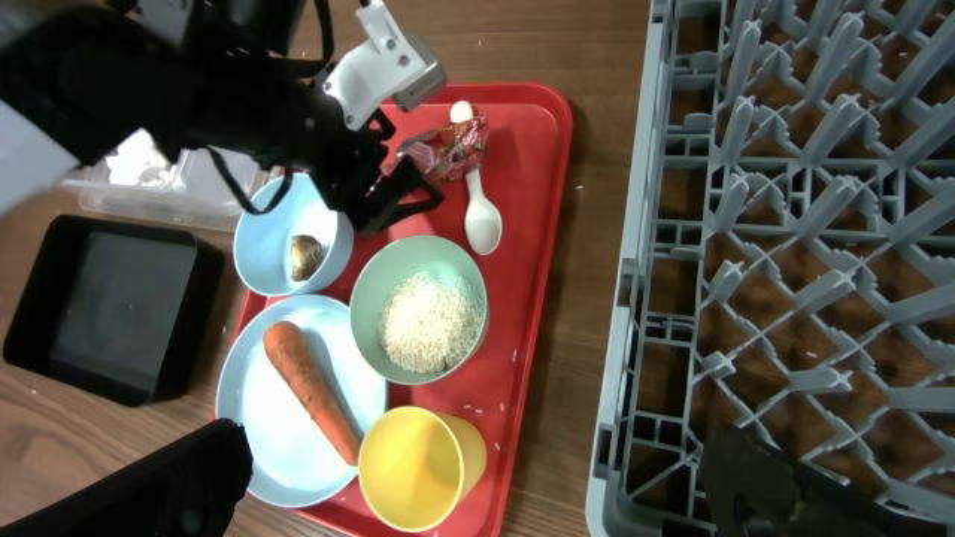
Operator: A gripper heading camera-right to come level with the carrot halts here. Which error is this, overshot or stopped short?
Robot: overshot
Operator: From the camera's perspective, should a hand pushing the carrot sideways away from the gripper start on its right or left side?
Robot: right
